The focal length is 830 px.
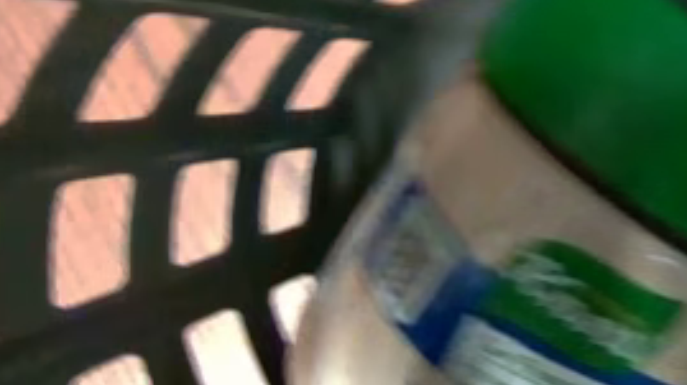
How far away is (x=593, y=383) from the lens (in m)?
0.10

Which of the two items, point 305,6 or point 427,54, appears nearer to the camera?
point 305,6

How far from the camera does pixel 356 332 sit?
12.1cm

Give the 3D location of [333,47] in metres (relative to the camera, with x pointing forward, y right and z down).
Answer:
(0.155, -0.001, -0.027)

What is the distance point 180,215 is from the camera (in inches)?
5.76

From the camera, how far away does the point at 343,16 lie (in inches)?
5.78

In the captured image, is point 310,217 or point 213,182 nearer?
point 213,182

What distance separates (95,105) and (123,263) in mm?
28

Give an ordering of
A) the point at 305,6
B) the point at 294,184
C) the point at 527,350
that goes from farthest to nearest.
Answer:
the point at 294,184
the point at 305,6
the point at 527,350

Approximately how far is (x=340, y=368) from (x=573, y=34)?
58 mm

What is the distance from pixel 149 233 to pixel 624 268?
77mm

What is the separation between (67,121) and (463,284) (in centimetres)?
5.7

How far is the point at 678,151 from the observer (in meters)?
0.10

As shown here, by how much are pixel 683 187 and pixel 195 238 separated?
0.09 meters

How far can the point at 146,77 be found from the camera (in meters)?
0.12

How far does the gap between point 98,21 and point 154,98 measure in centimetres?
2.1

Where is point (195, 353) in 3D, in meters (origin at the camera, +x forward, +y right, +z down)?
(0.149, -0.024, 0.027)

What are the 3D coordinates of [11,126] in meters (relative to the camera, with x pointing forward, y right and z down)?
(0.113, -0.040, -0.008)

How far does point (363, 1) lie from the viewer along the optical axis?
146 mm

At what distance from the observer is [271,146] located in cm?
16.1

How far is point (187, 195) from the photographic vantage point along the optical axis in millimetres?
146

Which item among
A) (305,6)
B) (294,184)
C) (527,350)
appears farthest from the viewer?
(294,184)

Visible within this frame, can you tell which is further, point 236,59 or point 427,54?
point 427,54
